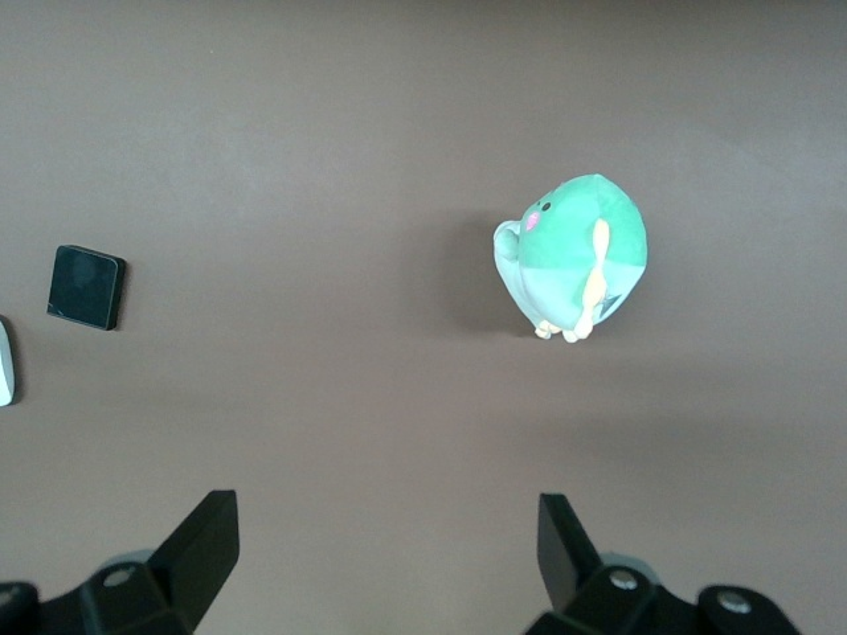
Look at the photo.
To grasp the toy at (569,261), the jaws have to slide right.
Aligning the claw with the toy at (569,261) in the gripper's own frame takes 12.4 centimeters right and 7.7 centimeters up.
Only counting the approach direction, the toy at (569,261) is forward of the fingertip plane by 24.3 centimeters.
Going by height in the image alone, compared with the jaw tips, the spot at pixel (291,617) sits lower.
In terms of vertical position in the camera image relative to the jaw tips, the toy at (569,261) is further up.
